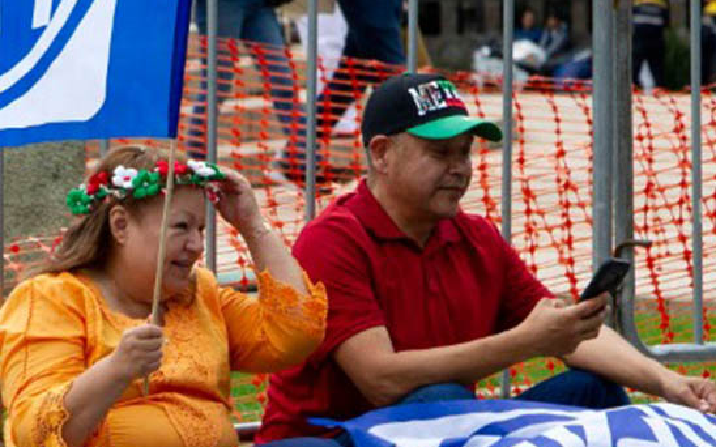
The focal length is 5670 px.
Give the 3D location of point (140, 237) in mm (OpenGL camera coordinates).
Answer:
(-472, -30, -12299)

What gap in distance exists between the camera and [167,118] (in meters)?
11.2

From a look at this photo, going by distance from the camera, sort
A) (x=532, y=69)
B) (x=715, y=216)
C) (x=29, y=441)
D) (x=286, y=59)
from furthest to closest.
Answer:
(x=532, y=69)
(x=286, y=59)
(x=715, y=216)
(x=29, y=441)

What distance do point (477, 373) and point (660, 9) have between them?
1554 inches

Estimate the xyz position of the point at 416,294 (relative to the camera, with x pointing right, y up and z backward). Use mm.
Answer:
(137, -167, -13331)

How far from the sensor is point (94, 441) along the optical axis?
1201 centimetres

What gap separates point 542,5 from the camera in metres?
74.2

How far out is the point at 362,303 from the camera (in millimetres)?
13079

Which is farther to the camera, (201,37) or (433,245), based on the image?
(201,37)

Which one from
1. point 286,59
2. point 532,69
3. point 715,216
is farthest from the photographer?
point 532,69

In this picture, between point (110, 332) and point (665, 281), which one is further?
point (665, 281)

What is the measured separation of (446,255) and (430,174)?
0.39 metres

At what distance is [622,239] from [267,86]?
14.3 ft

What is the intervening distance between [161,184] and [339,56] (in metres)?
12.6

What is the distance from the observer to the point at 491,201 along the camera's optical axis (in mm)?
21525

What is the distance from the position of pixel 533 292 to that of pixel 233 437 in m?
1.30

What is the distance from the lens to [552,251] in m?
20.0

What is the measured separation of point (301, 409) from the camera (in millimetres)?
13341

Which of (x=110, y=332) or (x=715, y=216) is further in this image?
(x=715, y=216)

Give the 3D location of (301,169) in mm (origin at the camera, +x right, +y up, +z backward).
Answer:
(-187, 178, -18656)

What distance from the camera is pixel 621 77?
14.6m

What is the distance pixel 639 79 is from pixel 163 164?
1696 inches

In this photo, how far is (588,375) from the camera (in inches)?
533
